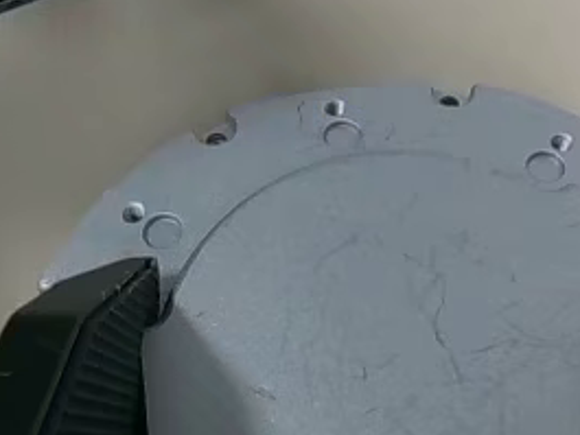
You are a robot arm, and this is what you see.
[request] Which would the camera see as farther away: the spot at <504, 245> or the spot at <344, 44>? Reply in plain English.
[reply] Between the spot at <504, 245> and the spot at <344, 44>, the object deeper in the scene is the spot at <344, 44>.
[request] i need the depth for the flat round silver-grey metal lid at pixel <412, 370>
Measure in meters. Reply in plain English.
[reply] The distance between the lens and the flat round silver-grey metal lid at pixel <412, 370> is 0.090m.
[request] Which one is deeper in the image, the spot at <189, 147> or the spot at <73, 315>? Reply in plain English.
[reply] Of the pair the spot at <73, 315> and the spot at <189, 147>, the one farther out is the spot at <189, 147>.
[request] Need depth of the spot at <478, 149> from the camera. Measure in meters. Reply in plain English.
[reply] The camera's distance to the spot at <478, 149> comes out to 0.108m.
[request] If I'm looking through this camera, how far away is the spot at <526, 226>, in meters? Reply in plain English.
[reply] The spot at <526, 226> is at a depth of 0.099m.
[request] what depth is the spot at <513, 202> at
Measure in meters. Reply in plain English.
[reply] The distance from the camera to the spot at <513, 202> is 0.101m.
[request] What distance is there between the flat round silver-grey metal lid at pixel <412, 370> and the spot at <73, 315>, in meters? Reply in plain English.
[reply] The distance of the flat round silver-grey metal lid at pixel <412, 370> from the spot at <73, 315> is about 0.035m.
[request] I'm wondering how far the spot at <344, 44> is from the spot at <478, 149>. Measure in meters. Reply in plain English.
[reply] The direct distance between the spot at <478, 149> and the spot at <344, 44> works out to 0.066m.
